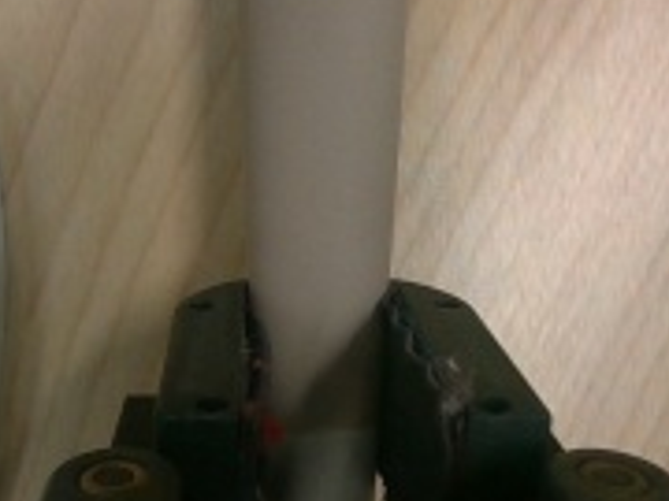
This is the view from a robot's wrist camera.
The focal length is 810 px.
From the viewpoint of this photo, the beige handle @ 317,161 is 8 cm away.
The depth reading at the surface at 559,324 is 12 cm.
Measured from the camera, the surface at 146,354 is 12 cm away.
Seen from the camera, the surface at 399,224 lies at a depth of 12 cm.
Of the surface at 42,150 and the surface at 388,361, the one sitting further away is the surface at 42,150.
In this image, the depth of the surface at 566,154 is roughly 13 cm.
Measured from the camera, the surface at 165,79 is 12 cm away.
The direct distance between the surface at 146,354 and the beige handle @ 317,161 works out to 5 cm.
